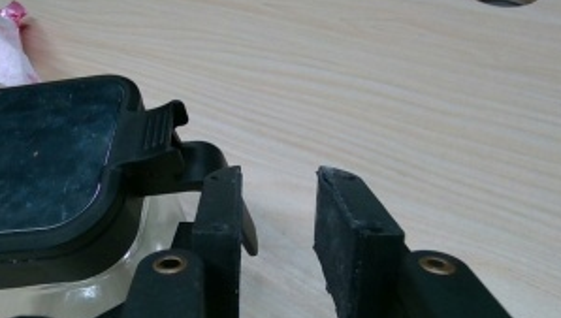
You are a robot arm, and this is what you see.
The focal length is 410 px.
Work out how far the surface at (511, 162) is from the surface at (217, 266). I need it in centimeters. 19.8 cm.
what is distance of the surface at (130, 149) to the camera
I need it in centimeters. 11.9 cm.
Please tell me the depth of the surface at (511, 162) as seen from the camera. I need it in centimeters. 22.2 cm.
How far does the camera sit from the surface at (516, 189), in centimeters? 21.0 cm.
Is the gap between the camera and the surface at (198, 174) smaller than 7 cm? No.
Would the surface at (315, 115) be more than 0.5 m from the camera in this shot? No.
